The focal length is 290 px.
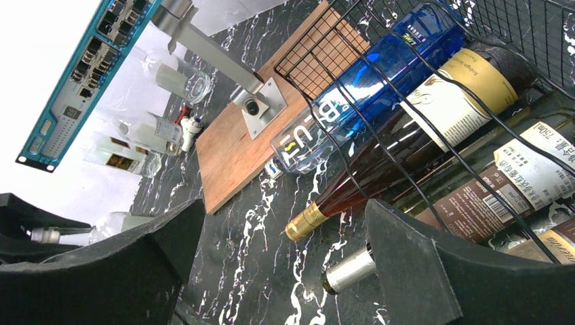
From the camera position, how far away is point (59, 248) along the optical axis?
1.369 feet

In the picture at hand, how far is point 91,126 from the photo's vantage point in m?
0.775

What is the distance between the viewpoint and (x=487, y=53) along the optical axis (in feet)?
0.886

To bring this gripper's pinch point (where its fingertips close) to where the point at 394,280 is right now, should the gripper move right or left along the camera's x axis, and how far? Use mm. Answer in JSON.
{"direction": "right", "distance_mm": 42}

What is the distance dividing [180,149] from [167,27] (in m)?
0.424

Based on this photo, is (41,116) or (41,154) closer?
(41,116)

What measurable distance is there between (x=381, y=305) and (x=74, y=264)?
348mm

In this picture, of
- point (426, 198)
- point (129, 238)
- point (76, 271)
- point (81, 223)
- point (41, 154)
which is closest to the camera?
point (76, 271)

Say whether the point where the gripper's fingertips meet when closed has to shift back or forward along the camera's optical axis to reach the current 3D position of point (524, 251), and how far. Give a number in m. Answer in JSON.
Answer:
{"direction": "forward", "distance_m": 0.070}

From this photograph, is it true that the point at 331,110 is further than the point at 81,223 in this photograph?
No

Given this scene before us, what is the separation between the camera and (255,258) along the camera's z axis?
49.9 cm

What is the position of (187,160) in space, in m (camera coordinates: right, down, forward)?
(-0.262, -0.014, 0.766)

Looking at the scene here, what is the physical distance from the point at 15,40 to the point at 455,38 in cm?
100.0

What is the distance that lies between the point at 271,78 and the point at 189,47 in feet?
0.621

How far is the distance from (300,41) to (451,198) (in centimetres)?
43.7

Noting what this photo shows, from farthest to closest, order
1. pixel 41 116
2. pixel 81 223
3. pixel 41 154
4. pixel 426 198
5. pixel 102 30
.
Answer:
pixel 81 223
pixel 41 154
pixel 41 116
pixel 102 30
pixel 426 198

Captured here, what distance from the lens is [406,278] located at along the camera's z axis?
0.099m

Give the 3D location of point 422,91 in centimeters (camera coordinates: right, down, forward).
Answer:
(14.0, -7.7, 30.4)

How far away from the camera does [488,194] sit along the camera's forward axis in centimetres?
23.7

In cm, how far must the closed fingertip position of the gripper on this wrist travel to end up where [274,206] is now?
36.2

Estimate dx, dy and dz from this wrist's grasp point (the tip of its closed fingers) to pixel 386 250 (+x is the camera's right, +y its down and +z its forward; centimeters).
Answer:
(4.2, 1.6, -3.0)

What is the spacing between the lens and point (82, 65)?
32.1 cm

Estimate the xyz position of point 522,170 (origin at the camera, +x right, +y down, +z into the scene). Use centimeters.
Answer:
(18.2, 0.4, 22.6)

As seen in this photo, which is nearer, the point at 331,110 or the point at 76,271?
the point at 76,271

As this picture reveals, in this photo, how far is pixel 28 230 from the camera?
43.4 cm

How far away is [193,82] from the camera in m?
0.820
